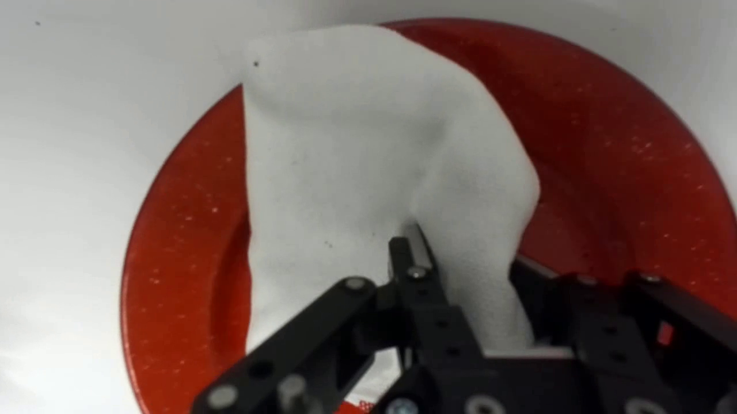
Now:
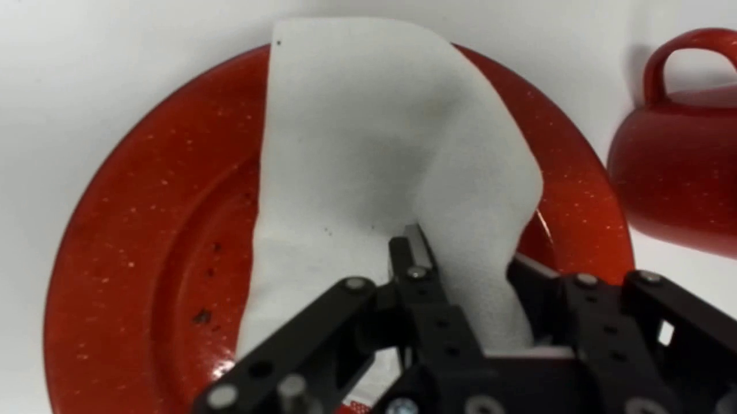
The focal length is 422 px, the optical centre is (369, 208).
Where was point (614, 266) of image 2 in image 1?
hidden
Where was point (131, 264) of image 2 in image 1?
[216, 209]
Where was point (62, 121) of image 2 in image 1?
[185, 48]
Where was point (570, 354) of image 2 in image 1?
on the gripper
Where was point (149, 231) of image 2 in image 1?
[239, 183]
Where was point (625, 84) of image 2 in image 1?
out of view
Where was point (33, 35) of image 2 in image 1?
out of view
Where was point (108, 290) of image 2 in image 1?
[190, 227]
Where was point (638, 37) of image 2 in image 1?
out of view
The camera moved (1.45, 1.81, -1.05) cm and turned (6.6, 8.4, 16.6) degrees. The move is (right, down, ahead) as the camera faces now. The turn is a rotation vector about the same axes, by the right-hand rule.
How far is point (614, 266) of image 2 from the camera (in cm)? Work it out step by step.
Same point in image 1: hidden, so can't triangulate
Estimated depth ≈ 20.4 cm
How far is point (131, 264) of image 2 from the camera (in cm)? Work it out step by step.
Same point in image 1: (216, 209)
Lens distortion: small
Corrected for the turn = (216, 209) rotated by (-6.6, -8.4, -16.6) degrees = (154, 316)
Parallax in y = 316 - 264 = 52 px
Pixels from centre = 316 - 208 = 108 px
Depth = (focal length · move down - pixels from centre · move ahead) / parallax = (422 · 1.81 - 108 · (-1.05)) / 52 = (763.82 - (-113.4)) / 52 = 877.22 / 52 = 16.9 cm
